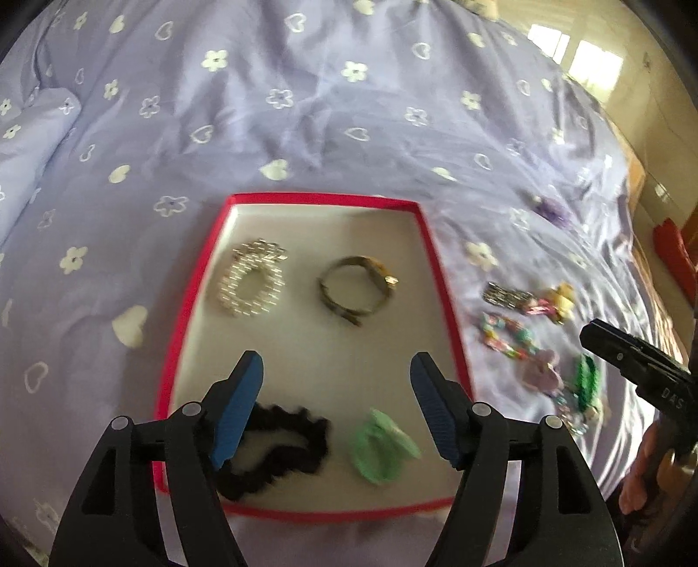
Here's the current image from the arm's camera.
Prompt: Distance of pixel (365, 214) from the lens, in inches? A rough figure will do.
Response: 11

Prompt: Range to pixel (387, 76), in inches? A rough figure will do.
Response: 15

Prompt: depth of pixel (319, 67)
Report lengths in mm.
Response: 337

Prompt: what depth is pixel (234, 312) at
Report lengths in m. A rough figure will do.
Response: 0.21

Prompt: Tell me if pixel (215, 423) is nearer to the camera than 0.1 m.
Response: Yep

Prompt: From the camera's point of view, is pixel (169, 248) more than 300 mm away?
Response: Nope

